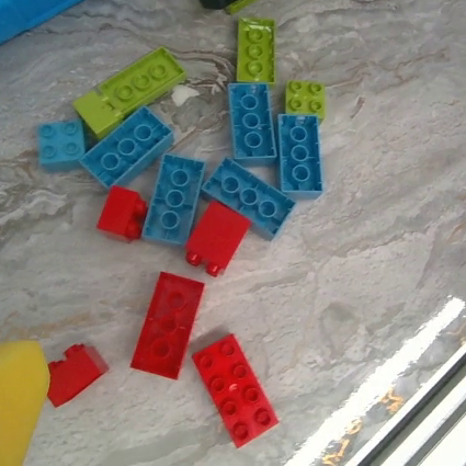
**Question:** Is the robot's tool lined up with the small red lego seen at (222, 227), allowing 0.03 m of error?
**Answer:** no

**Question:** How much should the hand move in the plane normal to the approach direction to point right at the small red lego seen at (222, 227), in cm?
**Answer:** left by 2.5 cm and down by 7.0 cm

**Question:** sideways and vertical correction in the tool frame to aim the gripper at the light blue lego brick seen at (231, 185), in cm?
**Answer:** left by 2.0 cm and down by 5.4 cm

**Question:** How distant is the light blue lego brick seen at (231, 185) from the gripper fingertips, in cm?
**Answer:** 23.2 cm

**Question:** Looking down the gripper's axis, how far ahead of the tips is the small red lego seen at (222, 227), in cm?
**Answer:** 18.9 cm

